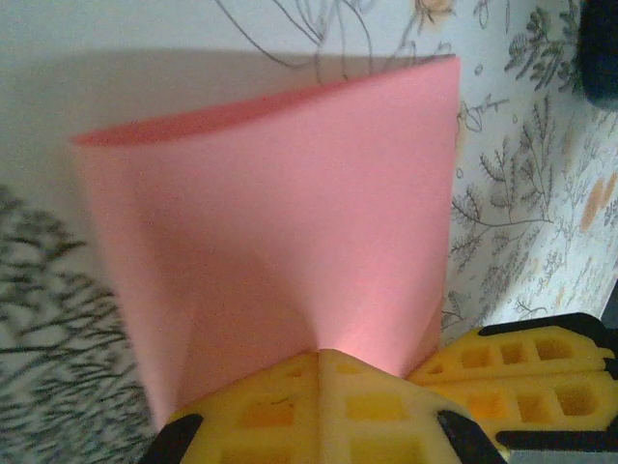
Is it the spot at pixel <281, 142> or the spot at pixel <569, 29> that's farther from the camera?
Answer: spot at pixel <569, 29>
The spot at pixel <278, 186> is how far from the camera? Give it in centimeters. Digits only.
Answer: 7.0
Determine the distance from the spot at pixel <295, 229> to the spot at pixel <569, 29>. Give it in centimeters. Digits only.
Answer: 14.4
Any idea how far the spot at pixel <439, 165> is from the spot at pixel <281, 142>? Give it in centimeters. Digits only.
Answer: 5.8
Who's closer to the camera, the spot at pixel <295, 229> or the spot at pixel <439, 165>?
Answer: spot at pixel <295, 229>
